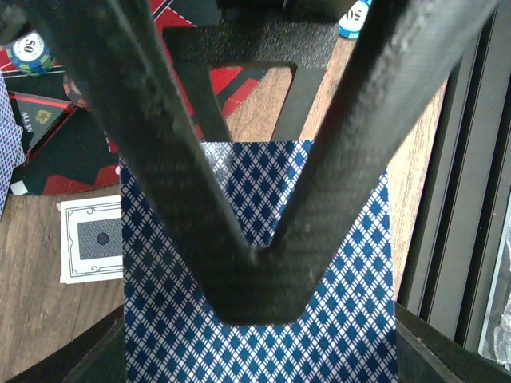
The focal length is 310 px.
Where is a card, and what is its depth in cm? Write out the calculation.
Position in the image: (91, 227)
Edge pixels: (89, 198), (91, 280)
Span in the image = √((91 - 89)² + (280 - 198)²) = 82 px
Real span ≈ 6.3 cm
Distance from the camera = focal length × real span / span in the image = 310 × 6.3 / 82 = 23.8 cm
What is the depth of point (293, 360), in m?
0.06
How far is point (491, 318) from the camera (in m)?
0.24
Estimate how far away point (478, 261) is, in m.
0.24
